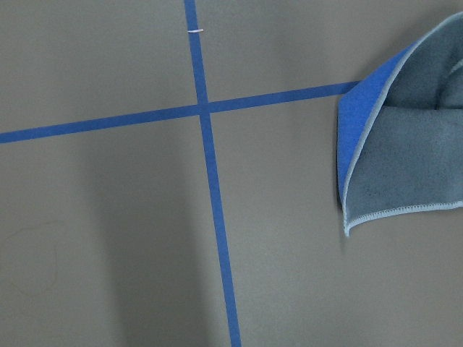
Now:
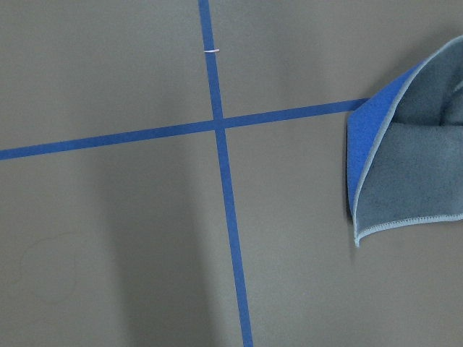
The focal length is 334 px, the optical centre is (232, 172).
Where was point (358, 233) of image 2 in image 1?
[348, 222]
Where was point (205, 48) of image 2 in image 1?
[188, 27]
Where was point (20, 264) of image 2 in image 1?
out of view
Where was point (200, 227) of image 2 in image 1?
[185, 216]
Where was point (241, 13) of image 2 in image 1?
out of view
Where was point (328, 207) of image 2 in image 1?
[317, 195]
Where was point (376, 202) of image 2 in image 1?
[368, 189]
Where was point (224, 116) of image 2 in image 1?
[209, 100]
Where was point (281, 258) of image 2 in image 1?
[268, 248]
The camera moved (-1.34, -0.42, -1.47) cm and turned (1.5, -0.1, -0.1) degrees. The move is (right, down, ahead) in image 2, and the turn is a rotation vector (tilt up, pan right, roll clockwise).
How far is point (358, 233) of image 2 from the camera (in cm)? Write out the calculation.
In image 1: (348, 222)
Lens distortion: small
With the camera's turn undone = (348, 222) rotated by (-1.5, 0.1, 0.1) degrees = (349, 231)
Shift in x = 349 - 358 = -9 px, too small to triangulate
Depth ≈ 32.1 cm
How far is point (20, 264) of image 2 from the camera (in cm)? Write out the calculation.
In image 1: out of view, so can't triangulate
Depth ≈ 35.3 cm
